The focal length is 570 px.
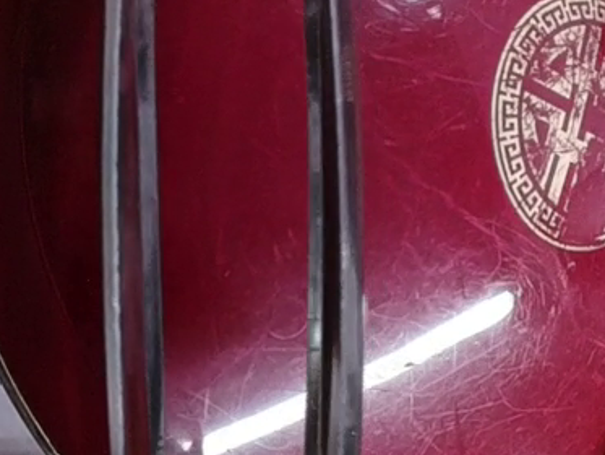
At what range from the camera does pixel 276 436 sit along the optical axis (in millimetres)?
134

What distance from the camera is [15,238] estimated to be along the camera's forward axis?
0.099 m

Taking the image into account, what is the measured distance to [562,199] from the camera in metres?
0.142

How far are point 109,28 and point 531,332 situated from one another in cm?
12.9

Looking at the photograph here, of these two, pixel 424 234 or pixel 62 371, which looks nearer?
pixel 62 371

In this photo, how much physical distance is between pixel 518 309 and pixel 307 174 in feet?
0.228

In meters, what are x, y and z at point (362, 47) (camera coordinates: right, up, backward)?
(0.014, 0.039, -0.121)

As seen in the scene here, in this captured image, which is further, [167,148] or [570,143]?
[570,143]

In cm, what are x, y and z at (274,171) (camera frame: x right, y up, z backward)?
(-0.6, 1.2, -12.1)

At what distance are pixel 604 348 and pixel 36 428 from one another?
0.156 metres

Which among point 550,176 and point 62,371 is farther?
point 550,176

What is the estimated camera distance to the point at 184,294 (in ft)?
0.396

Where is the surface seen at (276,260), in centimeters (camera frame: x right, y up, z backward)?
(-0.6, -0.7, -12.5)

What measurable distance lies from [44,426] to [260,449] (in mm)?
57

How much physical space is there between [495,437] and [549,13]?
11.6 cm

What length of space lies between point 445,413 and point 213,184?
0.087m

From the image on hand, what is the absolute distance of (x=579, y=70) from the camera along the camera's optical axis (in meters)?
0.137

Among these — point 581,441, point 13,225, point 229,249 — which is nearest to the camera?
point 13,225

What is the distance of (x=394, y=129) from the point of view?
0.126 meters

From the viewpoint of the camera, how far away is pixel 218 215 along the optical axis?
0.393 feet

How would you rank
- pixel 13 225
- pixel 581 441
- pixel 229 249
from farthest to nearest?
pixel 581 441 > pixel 229 249 > pixel 13 225

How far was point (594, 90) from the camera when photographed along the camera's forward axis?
0.456 feet

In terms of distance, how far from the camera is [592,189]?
0.145m
